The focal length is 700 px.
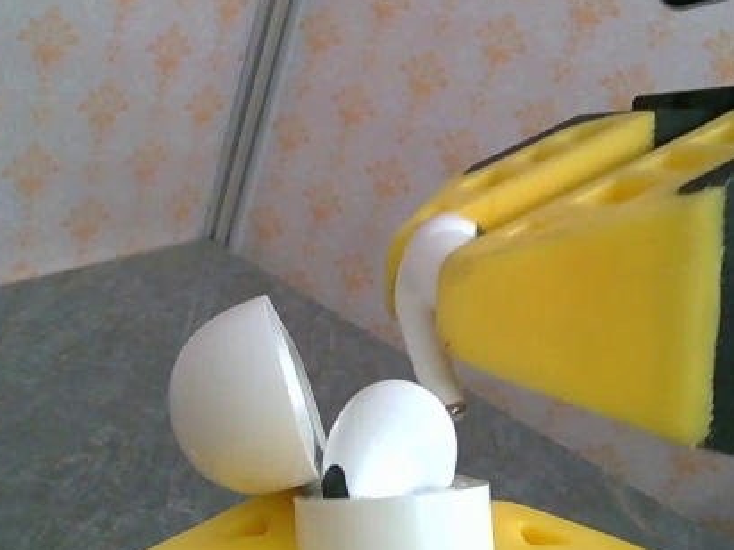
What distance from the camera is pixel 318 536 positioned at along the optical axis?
72 mm

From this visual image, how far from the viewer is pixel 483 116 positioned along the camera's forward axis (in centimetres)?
74.2

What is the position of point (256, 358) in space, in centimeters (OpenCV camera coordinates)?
(-1.3, 1.0, 8.7)

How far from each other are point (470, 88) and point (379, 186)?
0.156m

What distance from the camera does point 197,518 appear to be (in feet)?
1.581

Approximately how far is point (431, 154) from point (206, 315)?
29.9 cm

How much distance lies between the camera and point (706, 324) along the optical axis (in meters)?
0.087

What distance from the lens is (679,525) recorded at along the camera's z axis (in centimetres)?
64.5

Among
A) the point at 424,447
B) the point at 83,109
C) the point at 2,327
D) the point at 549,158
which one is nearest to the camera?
the point at 424,447

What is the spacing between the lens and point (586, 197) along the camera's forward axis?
10.5cm

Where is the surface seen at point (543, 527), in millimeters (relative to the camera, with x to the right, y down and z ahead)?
(21, 30, 82)

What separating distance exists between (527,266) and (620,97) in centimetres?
64.1

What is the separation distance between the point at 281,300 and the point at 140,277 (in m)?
0.154

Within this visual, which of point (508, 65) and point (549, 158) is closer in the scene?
point (549, 158)

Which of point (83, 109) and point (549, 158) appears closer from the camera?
point (549, 158)

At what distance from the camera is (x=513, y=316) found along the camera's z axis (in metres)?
0.098

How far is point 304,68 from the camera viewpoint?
0.838 m

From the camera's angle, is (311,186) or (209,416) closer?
(209,416)

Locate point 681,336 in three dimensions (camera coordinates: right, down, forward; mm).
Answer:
(40, 8, 88)

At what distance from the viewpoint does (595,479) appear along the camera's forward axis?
2.213 feet

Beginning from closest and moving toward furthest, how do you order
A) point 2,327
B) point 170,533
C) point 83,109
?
point 170,533 < point 2,327 < point 83,109

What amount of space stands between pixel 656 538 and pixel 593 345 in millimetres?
616

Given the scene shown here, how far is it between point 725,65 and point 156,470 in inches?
23.33
